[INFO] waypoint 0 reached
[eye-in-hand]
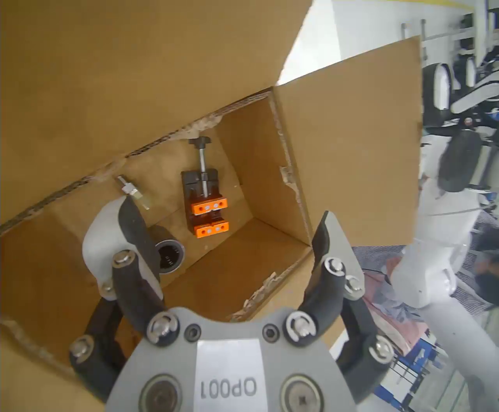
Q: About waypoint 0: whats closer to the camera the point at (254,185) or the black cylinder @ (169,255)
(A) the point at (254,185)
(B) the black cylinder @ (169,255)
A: (B)
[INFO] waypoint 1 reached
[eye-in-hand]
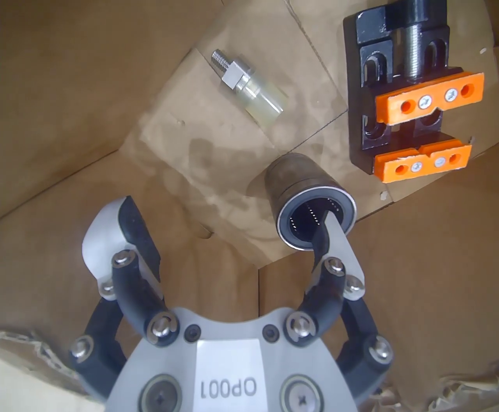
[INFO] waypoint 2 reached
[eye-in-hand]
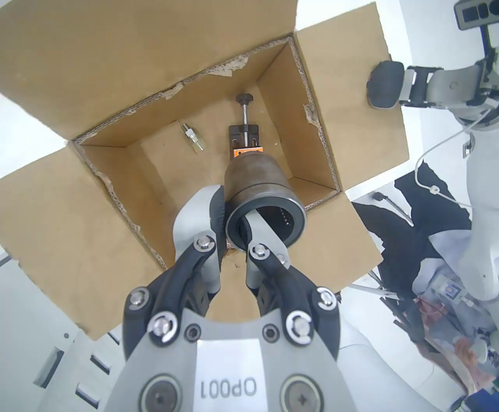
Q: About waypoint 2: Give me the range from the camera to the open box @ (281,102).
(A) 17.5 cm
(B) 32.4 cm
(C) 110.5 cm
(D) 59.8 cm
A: (B)
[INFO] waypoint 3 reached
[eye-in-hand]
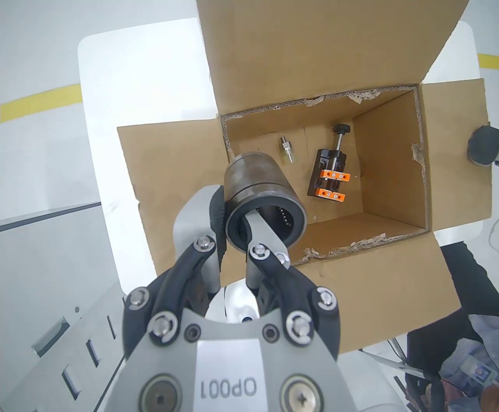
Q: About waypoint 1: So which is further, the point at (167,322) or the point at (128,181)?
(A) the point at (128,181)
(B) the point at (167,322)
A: (A)
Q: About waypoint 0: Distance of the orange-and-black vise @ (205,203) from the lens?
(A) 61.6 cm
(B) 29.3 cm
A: (B)
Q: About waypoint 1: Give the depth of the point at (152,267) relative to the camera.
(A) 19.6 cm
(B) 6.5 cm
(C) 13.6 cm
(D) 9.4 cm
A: (D)
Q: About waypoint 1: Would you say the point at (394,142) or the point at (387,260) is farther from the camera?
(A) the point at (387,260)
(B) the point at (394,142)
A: (A)
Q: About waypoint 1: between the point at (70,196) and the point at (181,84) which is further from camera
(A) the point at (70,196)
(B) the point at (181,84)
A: (B)
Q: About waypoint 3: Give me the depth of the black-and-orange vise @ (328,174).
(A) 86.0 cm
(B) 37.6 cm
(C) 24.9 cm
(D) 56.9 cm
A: (B)
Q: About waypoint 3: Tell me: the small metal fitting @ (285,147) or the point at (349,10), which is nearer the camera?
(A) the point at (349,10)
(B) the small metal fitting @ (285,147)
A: (A)
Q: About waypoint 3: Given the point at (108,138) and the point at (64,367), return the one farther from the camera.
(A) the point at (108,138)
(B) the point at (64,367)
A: (B)
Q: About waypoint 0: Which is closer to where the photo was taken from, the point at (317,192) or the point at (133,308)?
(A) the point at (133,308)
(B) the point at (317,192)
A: (A)
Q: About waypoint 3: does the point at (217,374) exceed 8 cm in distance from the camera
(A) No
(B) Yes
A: (A)
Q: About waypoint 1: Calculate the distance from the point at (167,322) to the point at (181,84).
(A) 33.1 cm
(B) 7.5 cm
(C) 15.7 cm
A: (C)
